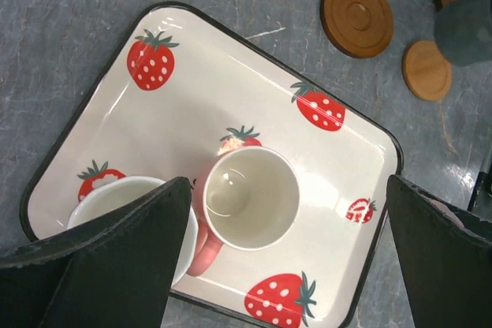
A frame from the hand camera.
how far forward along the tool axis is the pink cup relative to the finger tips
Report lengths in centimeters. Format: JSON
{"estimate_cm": 9.6}
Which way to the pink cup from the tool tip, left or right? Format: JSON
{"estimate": "left"}
